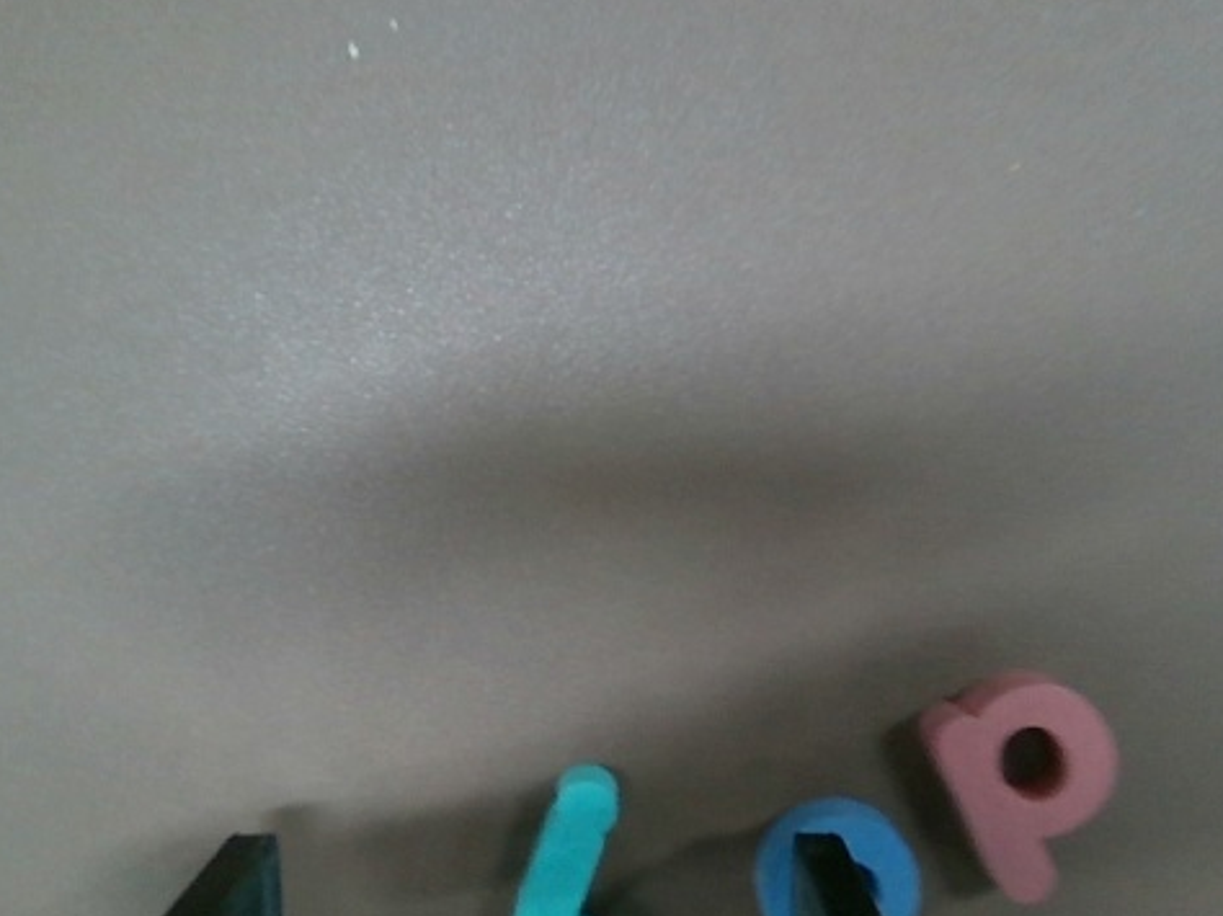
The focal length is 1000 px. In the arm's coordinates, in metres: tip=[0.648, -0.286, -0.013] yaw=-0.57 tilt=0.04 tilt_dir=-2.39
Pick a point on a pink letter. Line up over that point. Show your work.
Pink letter: pixel (1012, 806)
Spot straight below the gripper: (536, 866)
Offset right in the picture ~ 0.076 m
Offset up in the picture ~ 0.012 m
Picture right, in the arm's axes = (cos(yaw), sin(yaw)) = (cos(-0.57), sin(-0.57)) = (0.842, -0.540)
Picture up, in the arm's axes = (-sin(yaw), cos(yaw)) = (0.540, 0.842)
Move = offset right * picture right + offset up * picture up = 0.076 * (0.842, -0.540) + 0.012 * (0.540, 0.842) = (0.070, -0.031) m
Target = tip + move = (0.648, -0.286) + (0.070, -0.031) = (0.718, -0.317) m
Distance to move = sqrt(0.070**2 + (-0.031)**2) = 0.077 m
Already lined up (within 0.02 m)? 0.077 >= 0.02, so no
